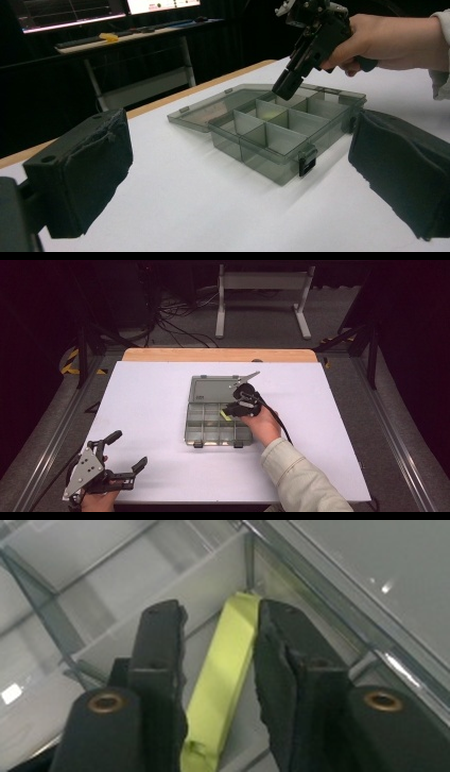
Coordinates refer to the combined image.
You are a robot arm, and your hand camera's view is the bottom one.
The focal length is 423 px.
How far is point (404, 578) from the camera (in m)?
0.15
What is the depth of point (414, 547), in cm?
15.0
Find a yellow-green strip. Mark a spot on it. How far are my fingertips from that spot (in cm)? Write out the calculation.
Where the fingertips would meet: pixel (215, 633), depth ≈ 11.2 cm
Yellow-green strip: pixel (218, 705), depth ≈ 13.3 cm
Ahead = object depth − fingertip depth = 13.3 − 11.2 = 2.1 cm
Right of the fingertips ≈ 0.3 cm
Down from the fingertips ≈ 2.4 cm
Straight-line distance = √(ahead² + right² + down²) = √(2.1² + 0.3² + 2.4²) = 3.2 cm
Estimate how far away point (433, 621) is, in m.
0.14
